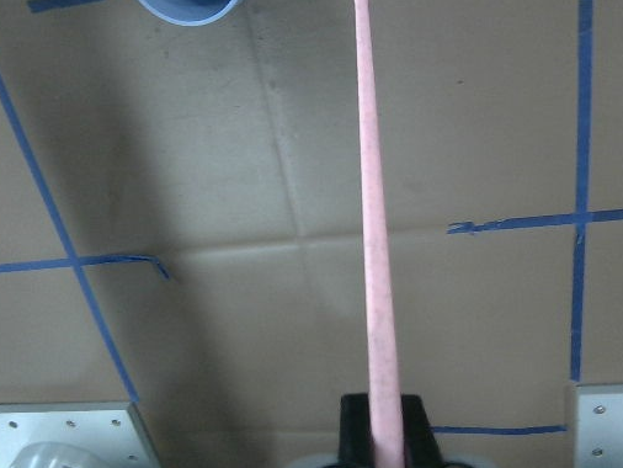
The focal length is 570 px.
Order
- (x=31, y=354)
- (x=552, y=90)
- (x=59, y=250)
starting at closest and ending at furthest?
(x=552, y=90), (x=59, y=250), (x=31, y=354)

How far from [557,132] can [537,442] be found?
0.348 m

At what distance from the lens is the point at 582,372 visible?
1.800 ft

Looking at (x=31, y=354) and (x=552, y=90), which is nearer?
(x=552, y=90)

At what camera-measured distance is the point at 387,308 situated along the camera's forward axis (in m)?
0.153

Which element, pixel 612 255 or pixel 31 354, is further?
pixel 31 354

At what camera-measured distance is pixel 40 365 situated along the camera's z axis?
67.6 cm

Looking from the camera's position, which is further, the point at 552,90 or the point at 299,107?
the point at 299,107

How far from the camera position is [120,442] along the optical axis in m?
0.703

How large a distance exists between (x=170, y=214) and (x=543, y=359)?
0.387m

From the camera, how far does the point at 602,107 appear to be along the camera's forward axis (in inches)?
16.80

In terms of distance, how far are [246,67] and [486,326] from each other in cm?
32.7

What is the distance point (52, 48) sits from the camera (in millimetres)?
485

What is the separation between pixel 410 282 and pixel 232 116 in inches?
8.77

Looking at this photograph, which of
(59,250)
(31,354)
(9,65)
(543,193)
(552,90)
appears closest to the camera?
(552,90)

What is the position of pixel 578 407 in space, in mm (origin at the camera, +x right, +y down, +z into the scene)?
(265, 173, 556)

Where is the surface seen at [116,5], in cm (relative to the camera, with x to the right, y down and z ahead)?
(-15.5, -18.2, 45.8)

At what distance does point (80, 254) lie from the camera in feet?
1.924

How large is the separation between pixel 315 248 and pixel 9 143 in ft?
0.980

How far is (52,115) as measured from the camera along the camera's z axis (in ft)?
1.692

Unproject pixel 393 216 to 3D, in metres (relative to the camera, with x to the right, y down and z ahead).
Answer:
(0.073, -0.016, 0.504)

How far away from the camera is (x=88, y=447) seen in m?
0.718

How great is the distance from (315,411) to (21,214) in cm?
36.7
